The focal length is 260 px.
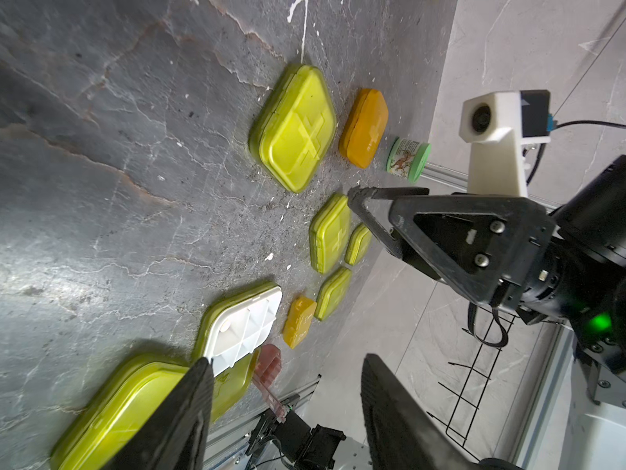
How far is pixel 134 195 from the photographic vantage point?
0.378ft

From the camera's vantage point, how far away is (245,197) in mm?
186

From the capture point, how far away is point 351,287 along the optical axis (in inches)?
26.61

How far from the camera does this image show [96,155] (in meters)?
0.10

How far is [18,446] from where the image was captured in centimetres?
11.6

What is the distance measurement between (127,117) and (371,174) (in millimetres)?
367

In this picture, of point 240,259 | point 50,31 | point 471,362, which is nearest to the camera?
point 50,31

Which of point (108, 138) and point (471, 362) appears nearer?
point (108, 138)

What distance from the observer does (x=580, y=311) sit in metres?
0.23

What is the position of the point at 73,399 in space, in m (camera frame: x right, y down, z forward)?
(-0.128, 0.082, 0.131)

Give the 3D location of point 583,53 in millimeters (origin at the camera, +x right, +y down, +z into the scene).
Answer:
(445, -284, 472)

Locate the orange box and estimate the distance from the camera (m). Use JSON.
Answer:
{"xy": [363, 128], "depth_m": 0.274}

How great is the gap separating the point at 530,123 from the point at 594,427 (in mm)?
260

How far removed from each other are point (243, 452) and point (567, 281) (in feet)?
1.55

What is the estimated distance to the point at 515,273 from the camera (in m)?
0.17

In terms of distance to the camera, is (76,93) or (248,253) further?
(248,253)

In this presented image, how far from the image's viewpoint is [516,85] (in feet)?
1.84

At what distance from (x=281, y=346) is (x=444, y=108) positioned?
0.65 m
